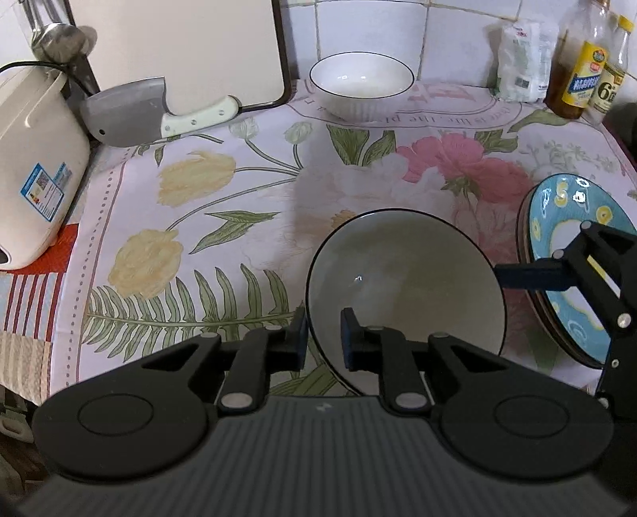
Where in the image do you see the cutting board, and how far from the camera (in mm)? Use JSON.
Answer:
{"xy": [179, 47], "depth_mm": 276}

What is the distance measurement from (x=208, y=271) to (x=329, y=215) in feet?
0.40

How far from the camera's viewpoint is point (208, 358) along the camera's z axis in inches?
3.22

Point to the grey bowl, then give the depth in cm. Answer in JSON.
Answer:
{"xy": [402, 278], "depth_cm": 17.6}

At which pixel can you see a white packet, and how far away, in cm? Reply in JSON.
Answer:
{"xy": [517, 67], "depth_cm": 31.1}

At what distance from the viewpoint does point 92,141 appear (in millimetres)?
358

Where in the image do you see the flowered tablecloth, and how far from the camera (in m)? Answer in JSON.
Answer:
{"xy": [247, 191], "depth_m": 0.296}

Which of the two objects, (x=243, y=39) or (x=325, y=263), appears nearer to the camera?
(x=325, y=263)

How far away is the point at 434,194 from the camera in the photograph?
0.921 feet

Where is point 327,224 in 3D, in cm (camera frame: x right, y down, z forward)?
(0.5, -1.9, 27.0)

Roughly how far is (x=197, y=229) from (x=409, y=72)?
295 millimetres

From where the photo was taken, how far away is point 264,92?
0.34 metres

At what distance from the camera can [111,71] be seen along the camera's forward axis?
0.28 metres

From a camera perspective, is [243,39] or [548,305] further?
[243,39]

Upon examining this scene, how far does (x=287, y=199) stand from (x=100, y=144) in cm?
36.0

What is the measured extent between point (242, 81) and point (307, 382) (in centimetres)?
34.6

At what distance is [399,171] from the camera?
0.974 feet

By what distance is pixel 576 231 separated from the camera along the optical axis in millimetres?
223

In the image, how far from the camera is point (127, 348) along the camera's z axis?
0.727 feet

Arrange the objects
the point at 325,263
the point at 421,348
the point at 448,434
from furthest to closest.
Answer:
the point at 325,263 > the point at 421,348 > the point at 448,434

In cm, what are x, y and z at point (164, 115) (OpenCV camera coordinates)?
(-21.2, -17.5, 33.4)
